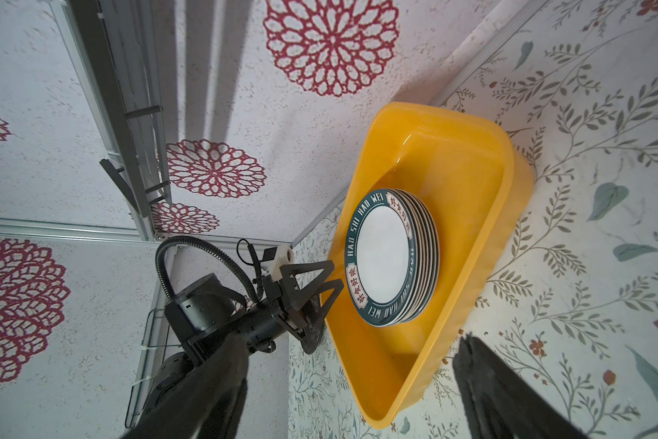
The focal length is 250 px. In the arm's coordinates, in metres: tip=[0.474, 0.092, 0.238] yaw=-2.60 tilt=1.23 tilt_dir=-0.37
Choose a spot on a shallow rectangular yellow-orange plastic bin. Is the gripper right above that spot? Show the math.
Shallow rectangular yellow-orange plastic bin: pixel (444, 154)
Spot straight below the gripper: (592, 328)
Gap right in the image ≈ -0.099 m
Gap up in the image ≈ 0.200 m
Image right, in the arm's axes = (cos(yaw), sin(yaw)) = (cos(-2.60), sin(-2.60)) = (-0.857, -0.516)
Image up, in the arm's axes = (-sin(yaw), cos(yaw)) = (0.516, -0.857)
Move = gap right * image right + gap up * image up = -0.099 * (-0.857, -0.516) + 0.200 * (0.516, -0.857) = (0.188, -0.120) m
New position = tip + move = (0.474, 0.092) + (0.188, -0.120) = (0.662, -0.028) m
Length of the move = sqrt(0.188^2 + (-0.120)^2) = 0.223 m
Lined up (within 0.02 m)? 0.223 >= 0.02, so no
